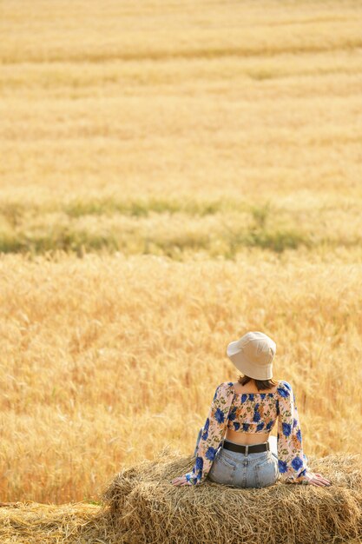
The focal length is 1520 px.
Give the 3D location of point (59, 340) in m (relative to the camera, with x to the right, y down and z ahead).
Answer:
(-1.04, 0.58, 13.02)

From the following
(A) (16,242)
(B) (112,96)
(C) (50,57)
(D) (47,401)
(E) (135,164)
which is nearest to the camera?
(D) (47,401)

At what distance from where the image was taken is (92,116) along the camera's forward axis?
4553 centimetres

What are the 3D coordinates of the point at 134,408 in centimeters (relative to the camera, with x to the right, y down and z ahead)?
(-33, 99, 1103)

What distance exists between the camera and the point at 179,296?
50.1 feet

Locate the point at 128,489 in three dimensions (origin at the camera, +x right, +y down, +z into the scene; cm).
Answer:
(-25, 106, 745)

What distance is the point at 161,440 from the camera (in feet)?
31.4

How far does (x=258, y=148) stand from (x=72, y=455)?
2808cm

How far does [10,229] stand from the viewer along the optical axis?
24.0 meters

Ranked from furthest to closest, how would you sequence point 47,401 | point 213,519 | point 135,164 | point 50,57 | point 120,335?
point 50,57
point 135,164
point 120,335
point 47,401
point 213,519

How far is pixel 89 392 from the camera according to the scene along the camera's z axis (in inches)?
447

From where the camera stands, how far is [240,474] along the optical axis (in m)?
7.35

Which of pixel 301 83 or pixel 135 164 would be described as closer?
pixel 135 164

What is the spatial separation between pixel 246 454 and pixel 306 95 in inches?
1759

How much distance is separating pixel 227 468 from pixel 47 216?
17.4 m

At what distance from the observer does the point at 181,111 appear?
45562 mm

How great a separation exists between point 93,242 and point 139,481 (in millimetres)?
15770

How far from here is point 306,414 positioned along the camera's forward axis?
10414mm

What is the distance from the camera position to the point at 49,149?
36969 mm

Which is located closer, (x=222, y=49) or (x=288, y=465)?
(x=288, y=465)

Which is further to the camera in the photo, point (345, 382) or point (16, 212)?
point (16, 212)

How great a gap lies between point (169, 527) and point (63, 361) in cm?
509

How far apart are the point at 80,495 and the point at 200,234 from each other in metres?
13.9
